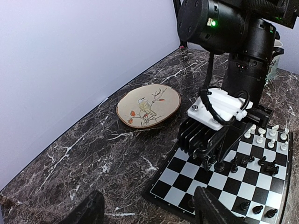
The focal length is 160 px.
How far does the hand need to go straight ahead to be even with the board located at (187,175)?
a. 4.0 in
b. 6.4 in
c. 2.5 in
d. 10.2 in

b

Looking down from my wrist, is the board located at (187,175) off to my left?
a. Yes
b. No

b

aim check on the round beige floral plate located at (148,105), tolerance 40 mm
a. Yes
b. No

b

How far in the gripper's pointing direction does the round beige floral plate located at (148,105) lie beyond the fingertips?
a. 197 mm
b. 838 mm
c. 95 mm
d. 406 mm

d

